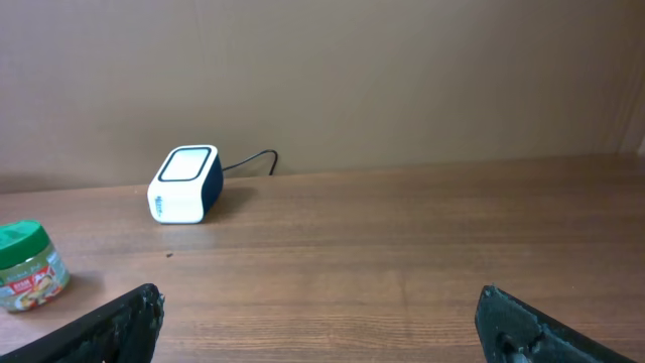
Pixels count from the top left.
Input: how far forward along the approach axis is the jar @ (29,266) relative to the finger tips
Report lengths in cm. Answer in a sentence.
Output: In the gripper's forward direction, the gap from the tips to the jar @ (29,266) measures 21 cm.
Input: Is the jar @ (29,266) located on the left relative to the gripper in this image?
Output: yes
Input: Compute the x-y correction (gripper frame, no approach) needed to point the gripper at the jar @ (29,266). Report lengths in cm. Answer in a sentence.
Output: The alignment correction needed for the jar @ (29,266) in gripper coordinates is 32 cm left and 16 cm down.
